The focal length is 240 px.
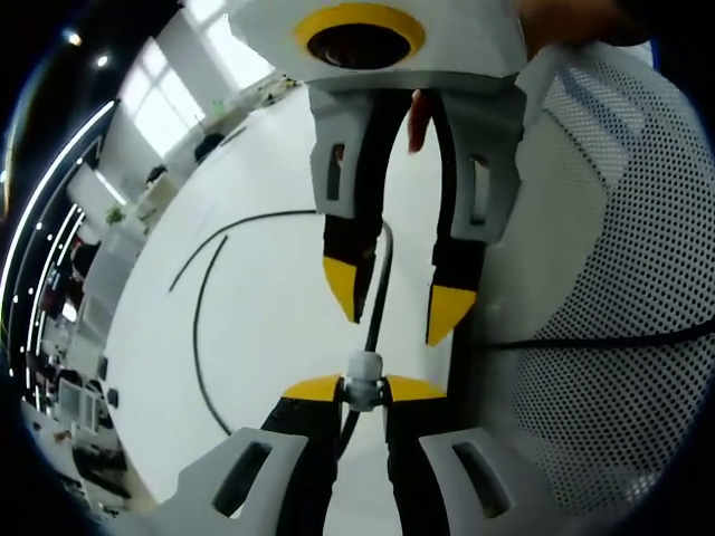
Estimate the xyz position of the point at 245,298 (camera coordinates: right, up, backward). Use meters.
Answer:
(-0.165, -0.041, -0.306)

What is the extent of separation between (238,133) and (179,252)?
0.858m

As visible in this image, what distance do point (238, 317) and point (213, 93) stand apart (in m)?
3.017

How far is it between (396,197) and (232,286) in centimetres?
27.7

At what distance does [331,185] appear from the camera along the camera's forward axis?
0.328 ft

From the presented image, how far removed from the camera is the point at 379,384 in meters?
0.104

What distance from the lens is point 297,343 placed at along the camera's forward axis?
24.3 cm

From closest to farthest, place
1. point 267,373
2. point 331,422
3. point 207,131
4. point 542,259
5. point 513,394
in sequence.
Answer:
point 331,422
point 513,394
point 542,259
point 267,373
point 207,131

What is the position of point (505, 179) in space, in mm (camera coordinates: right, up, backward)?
(50, 32, -67)

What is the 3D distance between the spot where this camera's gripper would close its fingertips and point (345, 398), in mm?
19

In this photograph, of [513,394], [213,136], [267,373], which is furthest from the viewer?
[213,136]

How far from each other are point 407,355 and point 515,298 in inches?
4.59

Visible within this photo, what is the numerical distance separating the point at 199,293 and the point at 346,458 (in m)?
0.367

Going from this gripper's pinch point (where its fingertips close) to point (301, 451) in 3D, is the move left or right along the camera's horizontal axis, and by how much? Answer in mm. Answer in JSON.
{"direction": "left", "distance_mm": 21}

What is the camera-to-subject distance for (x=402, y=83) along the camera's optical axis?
60mm

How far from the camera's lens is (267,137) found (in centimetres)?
67.8

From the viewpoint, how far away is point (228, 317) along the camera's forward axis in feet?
0.981

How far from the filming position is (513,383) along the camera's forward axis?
0.500 ft

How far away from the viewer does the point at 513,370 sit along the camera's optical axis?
158 mm

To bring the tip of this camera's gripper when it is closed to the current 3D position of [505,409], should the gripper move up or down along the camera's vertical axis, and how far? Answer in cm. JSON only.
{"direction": "down", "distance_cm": 5.7}

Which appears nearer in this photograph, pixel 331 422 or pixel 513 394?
pixel 331 422

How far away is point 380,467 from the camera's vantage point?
15.1 centimetres

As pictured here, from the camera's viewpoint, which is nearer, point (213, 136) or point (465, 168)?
point (465, 168)

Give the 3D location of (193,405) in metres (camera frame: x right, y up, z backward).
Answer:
(-0.246, -0.200, -0.239)

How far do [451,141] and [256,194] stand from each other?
1.572 ft

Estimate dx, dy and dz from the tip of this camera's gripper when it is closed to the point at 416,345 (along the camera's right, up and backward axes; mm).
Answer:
(46, -10, -86)

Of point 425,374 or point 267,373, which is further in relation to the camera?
point 267,373
